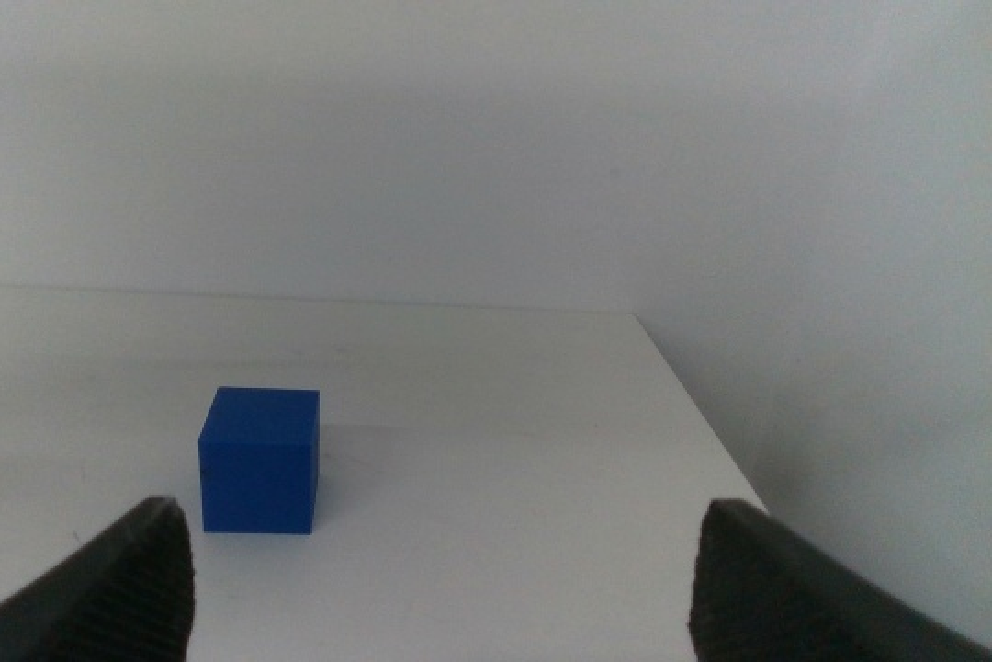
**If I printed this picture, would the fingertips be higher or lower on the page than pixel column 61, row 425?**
lower

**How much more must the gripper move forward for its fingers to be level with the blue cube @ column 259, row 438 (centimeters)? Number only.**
23.3

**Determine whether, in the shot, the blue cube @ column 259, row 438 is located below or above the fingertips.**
above

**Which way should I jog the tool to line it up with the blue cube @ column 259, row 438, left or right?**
left

